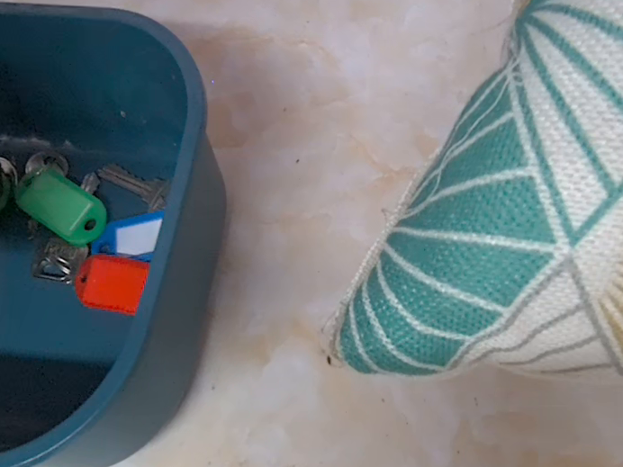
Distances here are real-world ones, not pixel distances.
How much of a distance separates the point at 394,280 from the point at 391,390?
86 millimetres

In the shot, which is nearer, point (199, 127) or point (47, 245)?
point (199, 127)

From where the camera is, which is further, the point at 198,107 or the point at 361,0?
the point at 361,0

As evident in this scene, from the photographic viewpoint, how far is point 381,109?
298mm

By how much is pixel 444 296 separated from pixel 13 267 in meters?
0.22

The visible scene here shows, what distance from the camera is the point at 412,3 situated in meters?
0.33

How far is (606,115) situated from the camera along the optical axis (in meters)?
0.13

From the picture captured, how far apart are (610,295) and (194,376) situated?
0.17 metres

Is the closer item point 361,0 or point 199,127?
point 199,127

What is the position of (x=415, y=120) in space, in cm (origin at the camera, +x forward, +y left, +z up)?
(29.2, -5.0, 4.7)

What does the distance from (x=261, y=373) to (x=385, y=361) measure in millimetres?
96

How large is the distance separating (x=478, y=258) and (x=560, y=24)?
53mm

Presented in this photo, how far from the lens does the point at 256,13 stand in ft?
1.11

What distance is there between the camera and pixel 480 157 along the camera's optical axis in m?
0.15

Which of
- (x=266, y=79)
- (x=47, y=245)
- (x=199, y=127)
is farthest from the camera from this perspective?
(x=266, y=79)

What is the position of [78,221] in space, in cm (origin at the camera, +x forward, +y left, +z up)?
(28.6, 10.2, 0.2)

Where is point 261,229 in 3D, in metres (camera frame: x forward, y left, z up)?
(0.277, 0.021, -0.001)

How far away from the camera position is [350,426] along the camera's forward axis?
0.747 ft

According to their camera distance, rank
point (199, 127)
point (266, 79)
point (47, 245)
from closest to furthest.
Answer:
point (199, 127)
point (47, 245)
point (266, 79)

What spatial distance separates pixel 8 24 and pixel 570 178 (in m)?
0.22

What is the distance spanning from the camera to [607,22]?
0.446ft

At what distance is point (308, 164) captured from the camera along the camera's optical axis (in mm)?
290

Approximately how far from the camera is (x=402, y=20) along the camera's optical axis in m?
0.32
